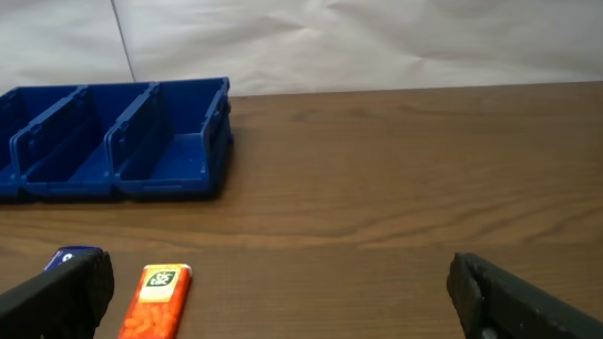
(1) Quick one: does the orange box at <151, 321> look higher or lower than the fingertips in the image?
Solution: In the image, the orange box at <151, 321> appears lower than the fingertips.
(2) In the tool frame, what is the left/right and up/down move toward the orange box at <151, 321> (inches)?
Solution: About 3.7 inches to the left and 6.1 inches down.
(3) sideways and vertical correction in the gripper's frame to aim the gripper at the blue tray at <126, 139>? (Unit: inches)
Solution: The alignment correction needed for the blue tray at <126, 139> in the end effector's frame is 6.6 inches to the left and 4.0 inches down.
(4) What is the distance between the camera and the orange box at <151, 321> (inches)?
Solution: 9.8 inches or so.
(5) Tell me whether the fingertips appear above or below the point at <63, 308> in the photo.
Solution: The fingertips appear above the point at <63, 308> in the photo.
